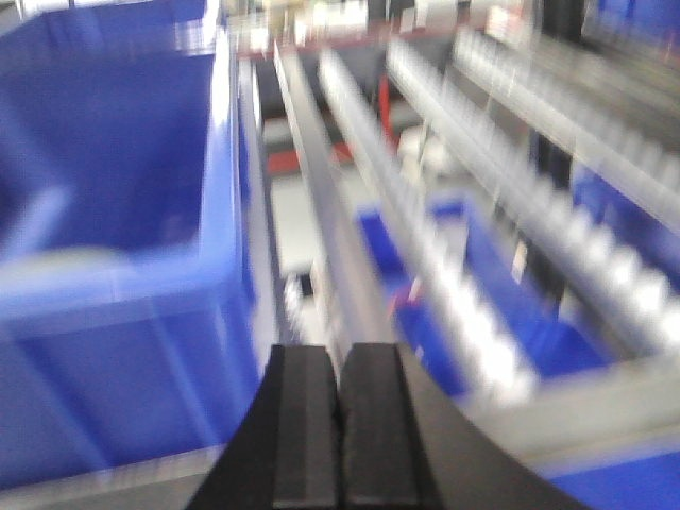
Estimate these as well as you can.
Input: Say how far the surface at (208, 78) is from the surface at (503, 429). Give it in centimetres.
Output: Somewhere around 48.8 cm.
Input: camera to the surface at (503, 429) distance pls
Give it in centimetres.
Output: That's 34.4 cm.
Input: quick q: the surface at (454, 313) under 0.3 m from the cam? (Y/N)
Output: N
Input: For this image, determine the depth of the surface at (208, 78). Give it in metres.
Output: 0.618 m from the camera.
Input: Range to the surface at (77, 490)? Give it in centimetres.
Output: Roughly 31.1 cm.
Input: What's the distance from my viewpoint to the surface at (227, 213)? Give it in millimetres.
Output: 258 mm.
